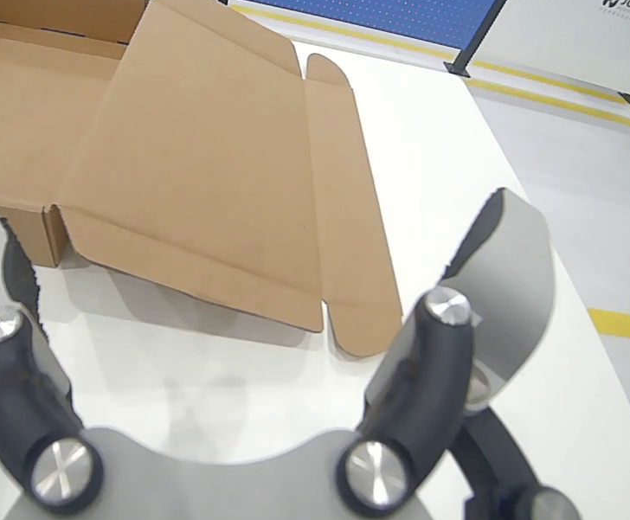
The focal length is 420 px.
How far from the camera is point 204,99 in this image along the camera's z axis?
0.358 m

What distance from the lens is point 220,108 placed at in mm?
366

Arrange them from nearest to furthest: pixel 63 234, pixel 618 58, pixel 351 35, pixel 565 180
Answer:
pixel 63 234
pixel 565 180
pixel 351 35
pixel 618 58

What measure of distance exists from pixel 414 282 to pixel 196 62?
28.9 centimetres

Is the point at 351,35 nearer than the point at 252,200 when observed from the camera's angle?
No

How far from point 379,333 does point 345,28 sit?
8.065ft

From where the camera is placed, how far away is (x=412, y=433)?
74 millimetres

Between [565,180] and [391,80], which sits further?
[565,180]

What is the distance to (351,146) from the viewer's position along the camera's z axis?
451mm

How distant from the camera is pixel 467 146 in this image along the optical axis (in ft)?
1.716

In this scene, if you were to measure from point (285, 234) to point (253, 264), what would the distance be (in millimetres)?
47

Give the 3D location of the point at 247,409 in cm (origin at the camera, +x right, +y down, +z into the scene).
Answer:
(-4.2, 9.4, 27.2)

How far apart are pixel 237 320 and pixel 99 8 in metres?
0.386

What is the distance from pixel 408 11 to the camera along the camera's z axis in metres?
2.290

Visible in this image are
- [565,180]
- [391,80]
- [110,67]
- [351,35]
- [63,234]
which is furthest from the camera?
[351,35]

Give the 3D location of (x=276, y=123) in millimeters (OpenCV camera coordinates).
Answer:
(-36, -138, 412)

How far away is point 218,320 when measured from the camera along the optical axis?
0.296 metres

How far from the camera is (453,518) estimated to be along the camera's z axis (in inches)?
11.08

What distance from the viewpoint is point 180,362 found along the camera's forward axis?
0.271m

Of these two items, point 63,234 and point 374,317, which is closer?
point 63,234

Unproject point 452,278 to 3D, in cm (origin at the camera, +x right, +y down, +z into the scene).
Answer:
(2.8, 0.3, 9.3)

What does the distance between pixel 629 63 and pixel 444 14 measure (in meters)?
1.204
